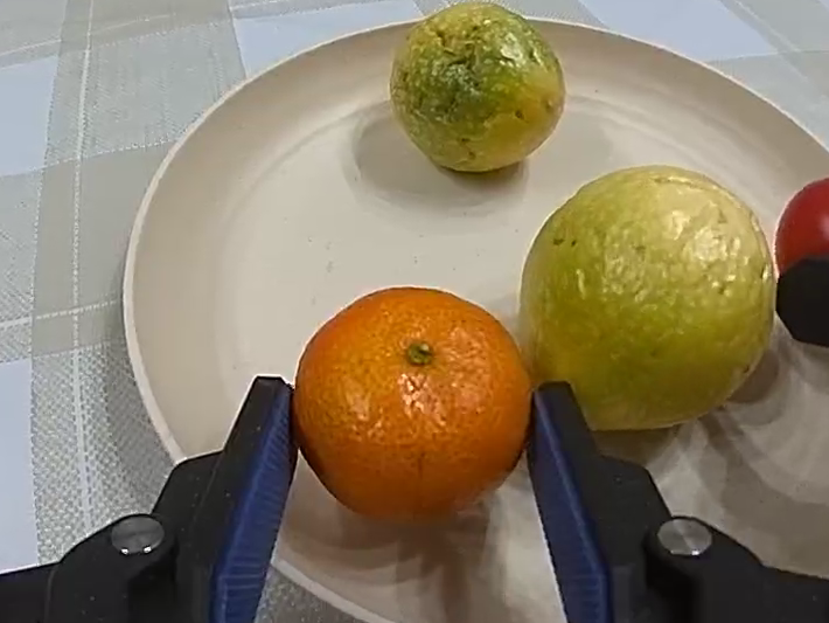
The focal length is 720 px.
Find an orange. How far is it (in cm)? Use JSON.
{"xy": [413, 394], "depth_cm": 11.0}
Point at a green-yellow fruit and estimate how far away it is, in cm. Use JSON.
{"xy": [647, 283], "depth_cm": 14.0}
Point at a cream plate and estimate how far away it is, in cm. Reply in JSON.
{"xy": [297, 203], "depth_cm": 23.5}
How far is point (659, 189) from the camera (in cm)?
15.3
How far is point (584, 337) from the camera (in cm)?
14.4
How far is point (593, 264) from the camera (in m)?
0.146
